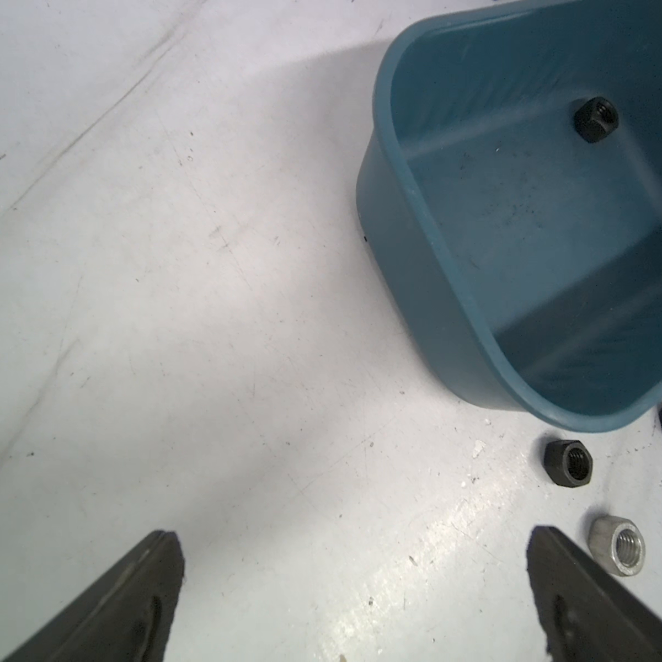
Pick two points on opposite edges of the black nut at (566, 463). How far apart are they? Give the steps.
True size ≈ 2.5 cm
Edges: (543, 463), (592, 463)
Size in the image = 592 - 543 = 49 px
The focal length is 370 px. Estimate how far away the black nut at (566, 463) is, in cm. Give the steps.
Distance = focal length × true size / size in the image = 370 × 2.5 / 49 = 18.9 cm
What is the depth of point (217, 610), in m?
0.142
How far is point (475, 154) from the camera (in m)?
0.217
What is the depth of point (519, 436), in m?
0.196
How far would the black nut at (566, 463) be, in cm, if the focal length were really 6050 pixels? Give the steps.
Distance = focal length × true size / size in the image = 6050 × 2.5 / 49 = 308.7 cm
